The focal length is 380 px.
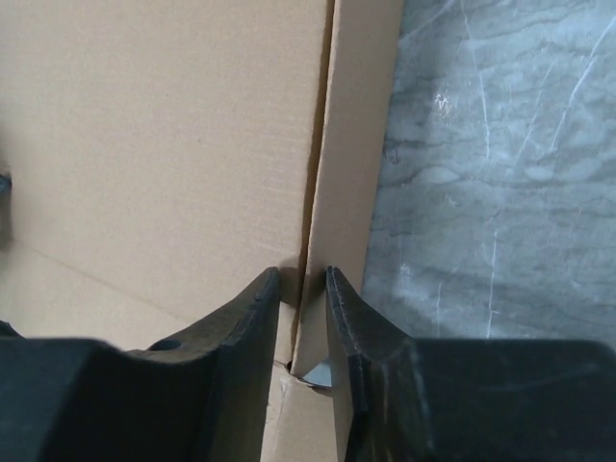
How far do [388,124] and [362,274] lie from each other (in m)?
0.076

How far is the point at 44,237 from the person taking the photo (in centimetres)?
23.3

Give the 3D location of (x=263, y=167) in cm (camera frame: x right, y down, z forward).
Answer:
(-1.9, -2.2, 14.0)

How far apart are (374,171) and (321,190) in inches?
2.09

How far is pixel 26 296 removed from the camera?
26.0cm

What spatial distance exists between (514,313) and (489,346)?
0.152m

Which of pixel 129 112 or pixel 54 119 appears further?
pixel 54 119

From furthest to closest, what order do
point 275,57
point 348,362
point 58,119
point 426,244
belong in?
point 58,119 → point 426,244 → point 275,57 → point 348,362

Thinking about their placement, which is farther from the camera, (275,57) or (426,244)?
(426,244)

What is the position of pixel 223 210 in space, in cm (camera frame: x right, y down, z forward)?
(-3.7, -0.7, 15.2)

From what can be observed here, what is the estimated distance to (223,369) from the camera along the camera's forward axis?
6.9 centimetres

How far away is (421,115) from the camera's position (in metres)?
0.172

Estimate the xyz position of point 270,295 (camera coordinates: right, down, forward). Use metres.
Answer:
(-0.015, 0.022, 0.126)

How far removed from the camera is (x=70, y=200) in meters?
0.212

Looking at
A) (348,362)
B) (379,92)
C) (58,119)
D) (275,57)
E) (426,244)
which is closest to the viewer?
(348,362)

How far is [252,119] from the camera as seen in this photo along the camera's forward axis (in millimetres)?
139

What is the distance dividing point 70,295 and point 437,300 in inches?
8.31

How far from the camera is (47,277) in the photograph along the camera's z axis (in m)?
0.239

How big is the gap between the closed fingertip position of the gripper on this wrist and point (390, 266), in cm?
6.1

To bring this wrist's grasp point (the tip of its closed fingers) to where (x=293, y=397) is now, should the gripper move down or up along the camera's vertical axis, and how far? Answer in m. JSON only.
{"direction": "down", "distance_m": 0.048}

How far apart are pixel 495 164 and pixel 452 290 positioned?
60mm

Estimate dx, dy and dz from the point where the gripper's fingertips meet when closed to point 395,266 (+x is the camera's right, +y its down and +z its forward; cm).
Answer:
(4.5, 0.0, 4.1)

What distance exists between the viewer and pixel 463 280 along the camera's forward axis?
6.86 inches

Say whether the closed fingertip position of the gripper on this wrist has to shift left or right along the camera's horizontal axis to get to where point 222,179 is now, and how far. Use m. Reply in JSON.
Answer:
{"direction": "left", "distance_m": 0.031}

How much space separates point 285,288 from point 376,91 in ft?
0.288

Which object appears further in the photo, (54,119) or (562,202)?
(54,119)

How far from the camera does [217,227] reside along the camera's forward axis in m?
0.155
